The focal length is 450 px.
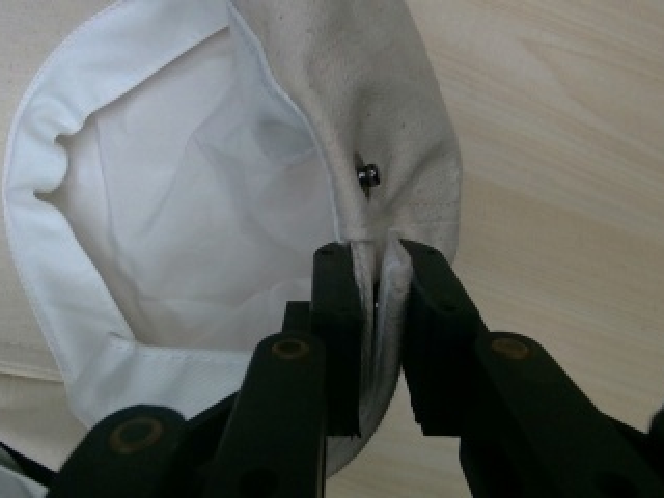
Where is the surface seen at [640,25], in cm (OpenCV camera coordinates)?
(15.1, -11.0, 21.9)

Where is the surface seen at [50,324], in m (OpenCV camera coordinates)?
(-0.127, 0.034, 0.203)

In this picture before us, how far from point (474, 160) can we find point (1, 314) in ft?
0.781

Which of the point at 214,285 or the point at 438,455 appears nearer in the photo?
the point at 214,285

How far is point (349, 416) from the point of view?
7.8 cm

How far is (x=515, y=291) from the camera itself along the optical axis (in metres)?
0.232

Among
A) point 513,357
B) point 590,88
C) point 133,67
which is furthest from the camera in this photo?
point 590,88

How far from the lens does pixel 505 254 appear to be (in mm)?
230

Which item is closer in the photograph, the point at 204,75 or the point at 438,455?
the point at 204,75

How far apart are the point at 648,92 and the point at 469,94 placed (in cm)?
9.0

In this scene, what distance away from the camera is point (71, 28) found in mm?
208

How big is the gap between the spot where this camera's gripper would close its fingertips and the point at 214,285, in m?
0.109

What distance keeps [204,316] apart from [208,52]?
0.117 m

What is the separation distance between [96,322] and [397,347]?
0.165m

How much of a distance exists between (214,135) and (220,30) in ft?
0.157

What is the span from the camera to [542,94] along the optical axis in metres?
0.221

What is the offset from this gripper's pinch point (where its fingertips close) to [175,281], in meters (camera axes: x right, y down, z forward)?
(-0.080, 0.008, 0.092)

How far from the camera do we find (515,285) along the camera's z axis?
0.232 meters

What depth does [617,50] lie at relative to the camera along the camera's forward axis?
22.0cm

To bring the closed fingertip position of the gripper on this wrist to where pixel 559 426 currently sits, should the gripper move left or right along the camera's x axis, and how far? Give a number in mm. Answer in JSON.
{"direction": "right", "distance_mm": 18}

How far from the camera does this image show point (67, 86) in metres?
0.192

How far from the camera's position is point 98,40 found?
189 mm

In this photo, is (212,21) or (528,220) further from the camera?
(528,220)

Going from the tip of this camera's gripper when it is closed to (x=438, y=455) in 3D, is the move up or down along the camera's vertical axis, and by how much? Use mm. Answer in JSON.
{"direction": "down", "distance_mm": 104}

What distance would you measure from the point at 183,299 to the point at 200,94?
0.093 meters

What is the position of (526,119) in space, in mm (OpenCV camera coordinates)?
(96, -64, 222)

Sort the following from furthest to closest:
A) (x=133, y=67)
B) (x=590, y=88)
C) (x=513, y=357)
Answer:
1. (x=590, y=88)
2. (x=133, y=67)
3. (x=513, y=357)
